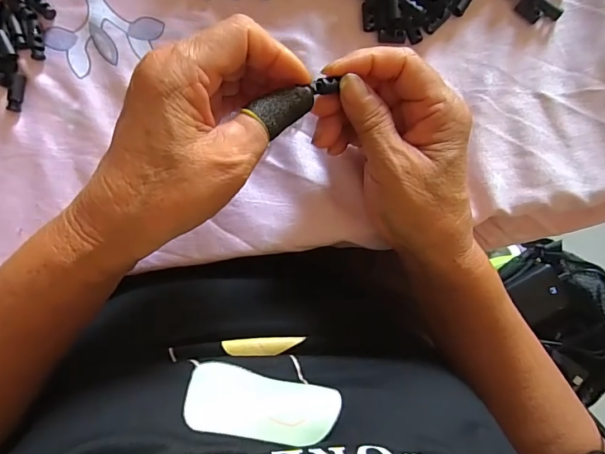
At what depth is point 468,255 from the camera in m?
0.250

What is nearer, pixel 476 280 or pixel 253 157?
pixel 253 157

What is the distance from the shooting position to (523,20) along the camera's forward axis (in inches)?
11.53

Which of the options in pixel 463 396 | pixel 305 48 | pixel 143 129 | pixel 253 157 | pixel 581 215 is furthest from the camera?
pixel 581 215

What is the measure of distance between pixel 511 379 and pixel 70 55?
0.370 metres

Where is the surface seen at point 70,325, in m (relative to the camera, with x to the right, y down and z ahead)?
(-0.124, 0.052, 0.232)

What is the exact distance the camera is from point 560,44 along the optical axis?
29.3 centimetres

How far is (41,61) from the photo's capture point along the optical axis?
0.289 meters

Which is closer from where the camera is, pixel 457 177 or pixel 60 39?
pixel 457 177

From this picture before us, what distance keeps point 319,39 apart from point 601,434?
350 millimetres

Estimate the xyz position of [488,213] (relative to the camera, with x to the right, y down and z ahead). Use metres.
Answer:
(0.130, -0.010, 0.294)

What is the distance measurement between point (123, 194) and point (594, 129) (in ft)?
1.013

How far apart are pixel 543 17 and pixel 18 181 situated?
382mm

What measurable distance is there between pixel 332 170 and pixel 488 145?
111 mm

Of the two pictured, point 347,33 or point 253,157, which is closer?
point 253,157

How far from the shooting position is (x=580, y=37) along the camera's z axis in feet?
0.952

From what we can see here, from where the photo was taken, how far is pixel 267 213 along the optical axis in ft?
0.959

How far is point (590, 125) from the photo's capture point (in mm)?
294

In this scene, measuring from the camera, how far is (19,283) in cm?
20.2

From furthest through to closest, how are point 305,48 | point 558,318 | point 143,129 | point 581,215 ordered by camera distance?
1. point 558,318
2. point 581,215
3. point 305,48
4. point 143,129

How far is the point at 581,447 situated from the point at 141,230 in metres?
0.323

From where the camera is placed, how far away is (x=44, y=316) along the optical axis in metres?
0.214

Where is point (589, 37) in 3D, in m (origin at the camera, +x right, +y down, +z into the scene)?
(0.201, -0.133, 0.289)
